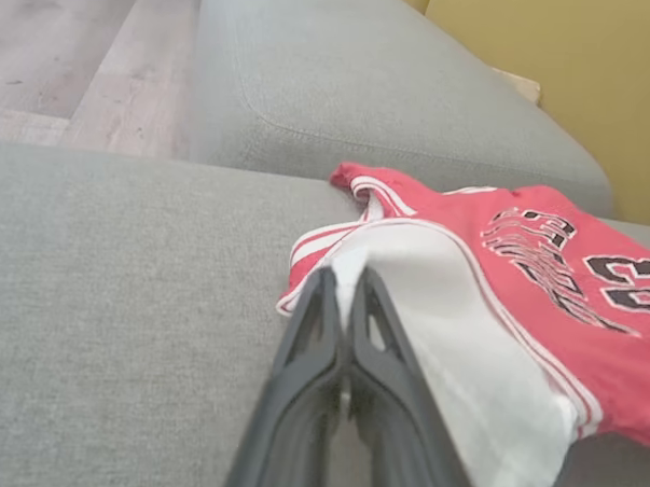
what is distance of pixel <116, 21> to the camera
I need it in mm. A rough figure will do. Spell it out. One thousand seven hundred fifty-four millimetres.
Pixel <160, 403> from pixel <628, 175>, distance (mm)? A rough figure will do. Spell it out. Seven hundred eighty-three millimetres.
In terms of depth, which comes first from the camera: pixel <628, 175> or pixel <88, 402>? Pixel <88, 402>.
Pixel <203, 394> from pixel <628, 8>, distance (mm)? A rough figure will do. Spell it out. Nine hundred fourteen millimetres.
Tell me how far into the scene pixel <87, 197> sits, measured from the camera. I need it in mm. A rough figure will do. Spell it out. Three hundred eleven millimetres.
